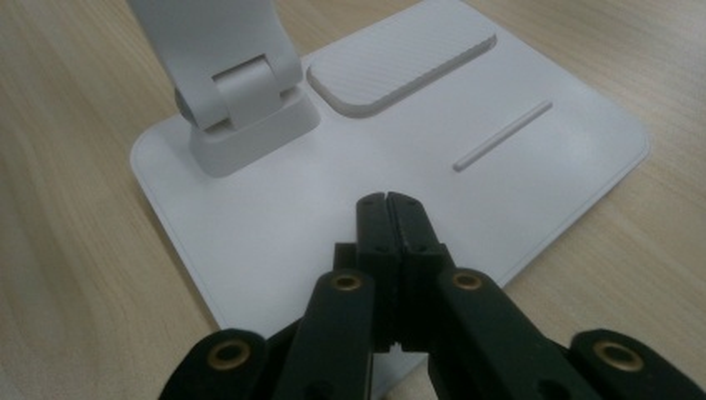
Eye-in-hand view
- Depth to pixel (298, 242), please. Reply in plain English.
- It's 11.5 cm away.
- Pixel (77, 117) or pixel (550, 305): which one is nearer the camera? Reply in plain English.
- Pixel (550, 305) is nearer the lens.
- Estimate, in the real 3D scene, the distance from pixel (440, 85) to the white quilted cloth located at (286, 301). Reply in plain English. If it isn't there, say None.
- None
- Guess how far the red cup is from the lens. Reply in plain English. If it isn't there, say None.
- None
